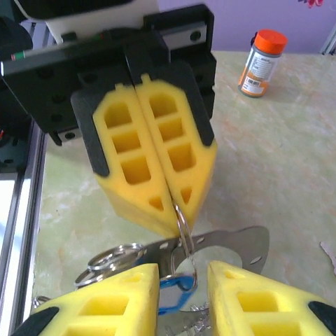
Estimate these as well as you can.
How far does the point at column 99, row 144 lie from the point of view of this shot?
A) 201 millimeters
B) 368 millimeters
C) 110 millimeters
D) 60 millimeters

C)

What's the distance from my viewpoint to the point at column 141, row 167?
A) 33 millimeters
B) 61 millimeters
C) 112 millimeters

C)

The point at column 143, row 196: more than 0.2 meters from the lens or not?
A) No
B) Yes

A)

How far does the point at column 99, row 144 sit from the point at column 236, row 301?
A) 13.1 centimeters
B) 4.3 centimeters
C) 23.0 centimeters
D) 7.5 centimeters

D)

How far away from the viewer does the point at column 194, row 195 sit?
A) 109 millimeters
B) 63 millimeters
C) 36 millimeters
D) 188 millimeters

A)

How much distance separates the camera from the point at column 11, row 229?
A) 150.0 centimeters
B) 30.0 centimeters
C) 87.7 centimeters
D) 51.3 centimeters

B)

